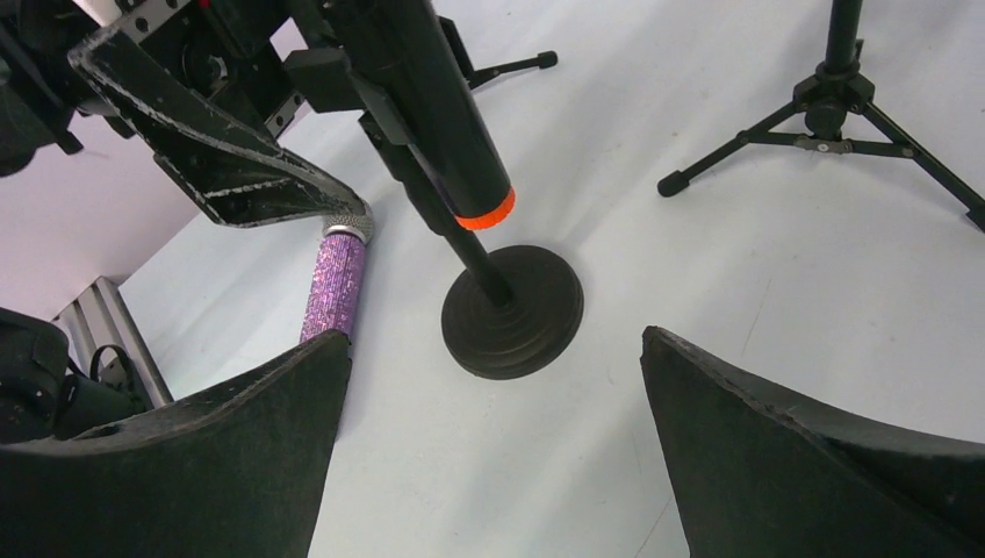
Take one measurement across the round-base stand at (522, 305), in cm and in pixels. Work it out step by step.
Real span ≈ 10.7 cm
Endpoints: (453, 355), (572, 270)
Span in the image = √((572 − 453)² + (355 − 270)²) = 146 px
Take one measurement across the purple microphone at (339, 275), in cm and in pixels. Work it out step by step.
Real span ≈ 4.0 cm
Endpoints: (315, 270), (361, 280)
Span in the image = √((361 − 315)² + (280 − 270)²) = 47 px
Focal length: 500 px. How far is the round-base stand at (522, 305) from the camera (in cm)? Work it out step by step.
Distance from the camera = focal length × real span ÷ span in the image = 500 × 10.7 ÷ 146 = 36.6 cm
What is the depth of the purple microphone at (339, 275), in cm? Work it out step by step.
Distance from the camera = focal length × real span ÷ span in the image = 500 × 4.0 ÷ 47 = 42.6 cm
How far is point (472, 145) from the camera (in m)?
0.212
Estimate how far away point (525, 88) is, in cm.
54.3
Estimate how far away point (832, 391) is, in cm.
26.9
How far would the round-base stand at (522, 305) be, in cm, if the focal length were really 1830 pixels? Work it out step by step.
Distance from the camera = focal length × real span ÷ span in the image = 1830 × 10.7 ÷ 146 = 134.1 cm
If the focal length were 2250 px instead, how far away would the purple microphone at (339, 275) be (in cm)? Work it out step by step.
Distance from the camera = focal length × real span ÷ span in the image = 2250 × 4.0 ÷ 47 = 191.5 cm
